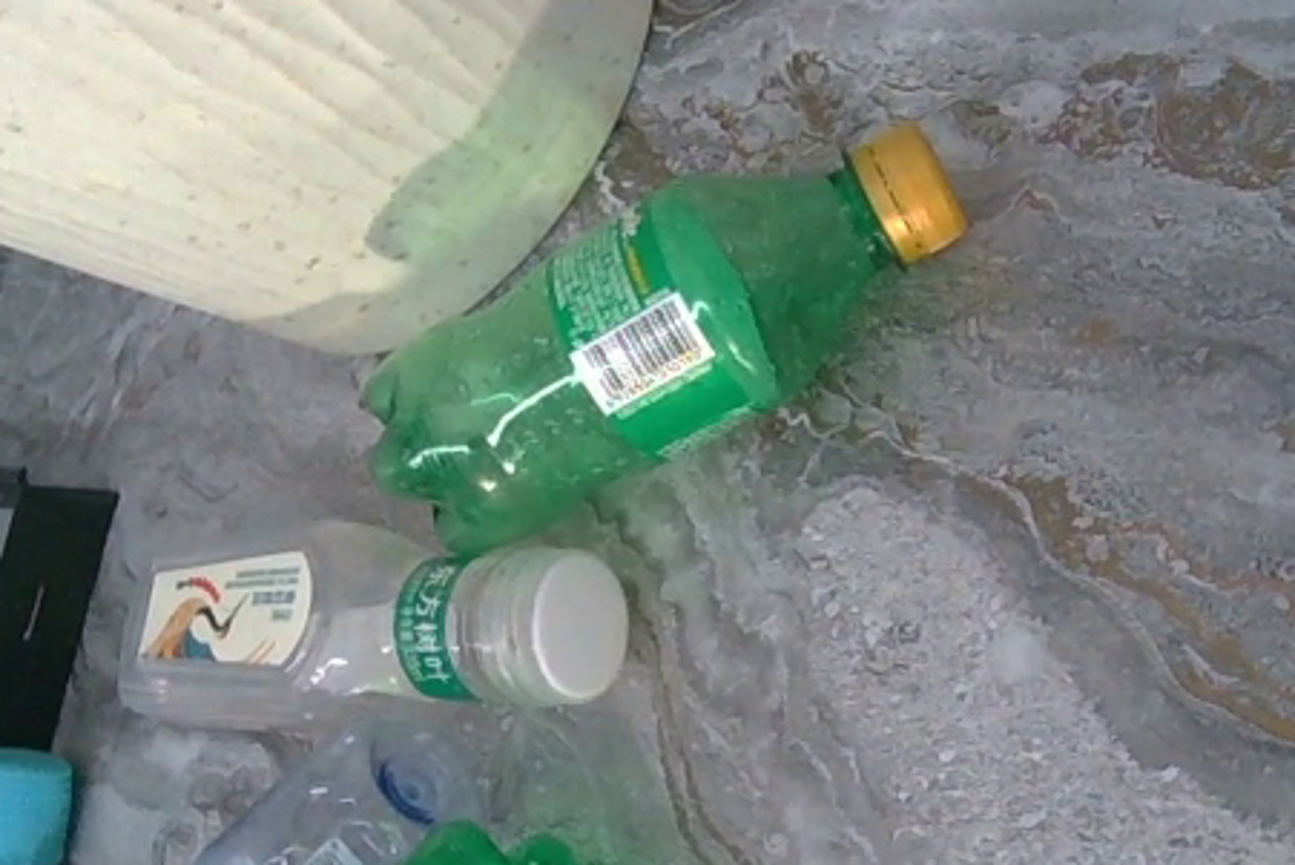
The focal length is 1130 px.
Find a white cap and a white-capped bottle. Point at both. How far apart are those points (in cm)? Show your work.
White cap: pixel (555, 604), depth: about 27.6 cm
White-capped bottle: pixel (254, 627), depth: about 30.9 cm
Gap across the image: about 8.8 cm
Depth gap = 30.9 - 27.6 = 3.3 cm
Total distance = sqrt(gap across the image^2 + depth gap^2) = sqrt(8.8^2 + 3.3^2) = 9.4 cm
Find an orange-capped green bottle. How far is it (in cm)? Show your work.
Position in the image: (687, 317)
Edges: (376, 476), (947, 179)
Size in pixels = sqrt((947 - 376)^2 + (476 - 179)^2) = 644 px
Actual size: about 15.9 cm
Distance = focal length * actual size / size in pixels = 1130 * 15.9 / 644 = 27.9 cm
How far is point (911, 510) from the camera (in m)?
0.27
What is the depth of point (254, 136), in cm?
29.3
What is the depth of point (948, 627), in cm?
25.5
